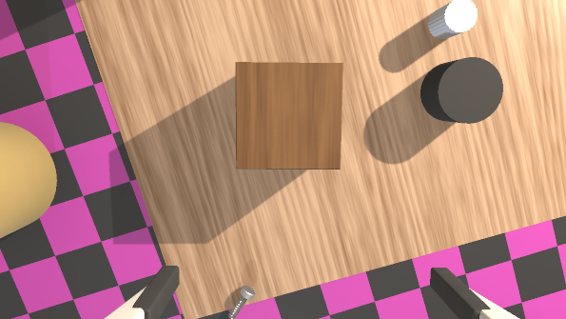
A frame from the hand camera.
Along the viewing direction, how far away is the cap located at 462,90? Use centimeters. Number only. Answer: 21.7
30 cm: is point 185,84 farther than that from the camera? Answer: no
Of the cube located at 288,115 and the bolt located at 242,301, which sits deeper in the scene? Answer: bolt
